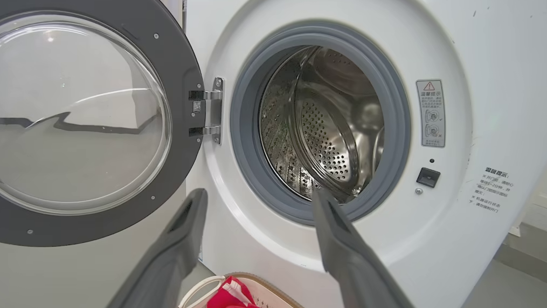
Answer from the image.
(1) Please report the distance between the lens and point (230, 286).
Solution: Approximately 0.524 meters.
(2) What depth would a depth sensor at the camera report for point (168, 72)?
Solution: It's 0.443 meters away.
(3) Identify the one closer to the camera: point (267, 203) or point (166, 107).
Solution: I'd say point (166, 107).
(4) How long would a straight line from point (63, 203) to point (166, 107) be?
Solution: Around 0.229 meters.
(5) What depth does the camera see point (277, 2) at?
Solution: Its depth is about 0.412 meters.
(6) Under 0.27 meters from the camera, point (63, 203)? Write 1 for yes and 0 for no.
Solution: 0
